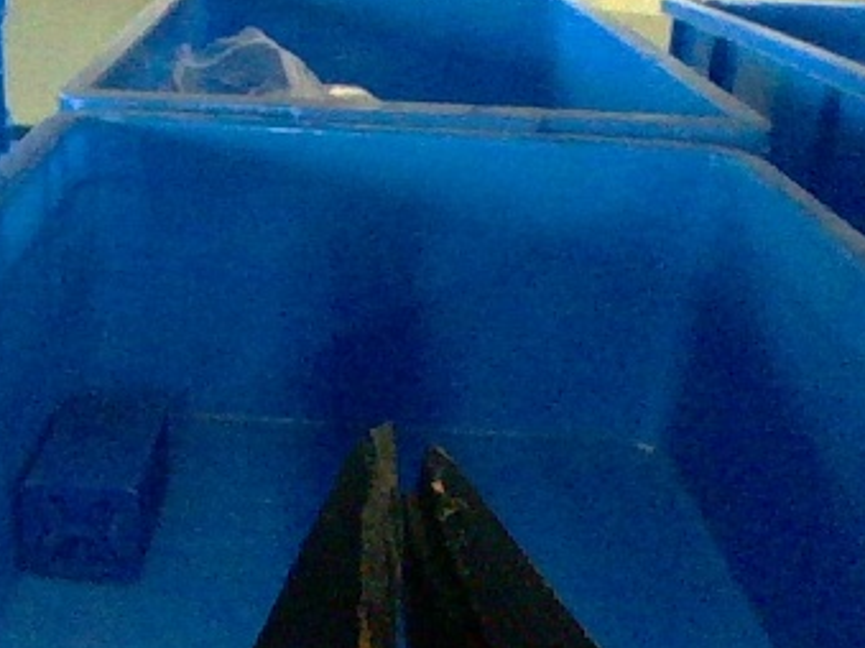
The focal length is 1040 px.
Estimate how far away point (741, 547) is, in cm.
41.9
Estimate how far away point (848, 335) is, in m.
0.348
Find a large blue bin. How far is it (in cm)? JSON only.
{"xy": [529, 57], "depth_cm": 91.9}
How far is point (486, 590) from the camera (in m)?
0.077
